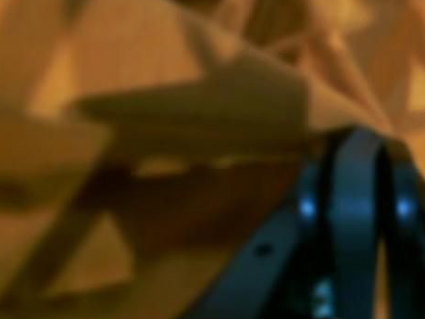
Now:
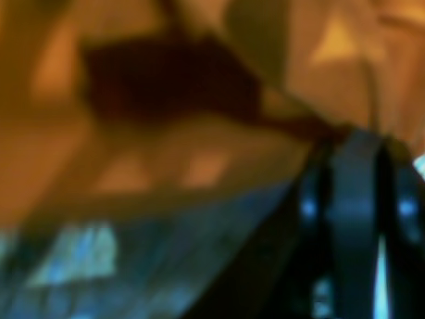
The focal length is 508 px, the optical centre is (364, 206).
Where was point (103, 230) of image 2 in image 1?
out of view
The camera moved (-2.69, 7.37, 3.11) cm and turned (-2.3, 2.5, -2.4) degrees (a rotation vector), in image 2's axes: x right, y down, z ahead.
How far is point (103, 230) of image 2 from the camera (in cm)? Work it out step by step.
Same point in image 1: out of view, so can't triangulate
Depth by eye ≈ 13.3 cm
